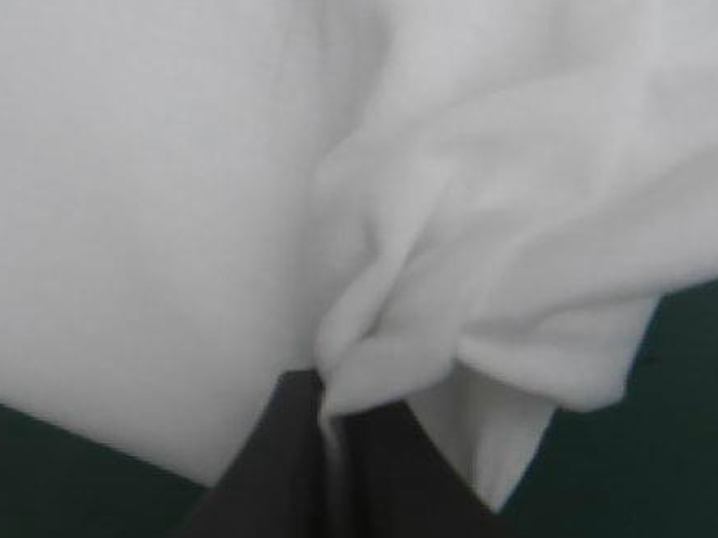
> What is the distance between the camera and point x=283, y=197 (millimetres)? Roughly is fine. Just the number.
148
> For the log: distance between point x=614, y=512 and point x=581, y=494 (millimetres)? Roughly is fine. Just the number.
7
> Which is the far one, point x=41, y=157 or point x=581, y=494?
point x=581, y=494
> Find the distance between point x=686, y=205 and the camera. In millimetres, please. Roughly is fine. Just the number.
134
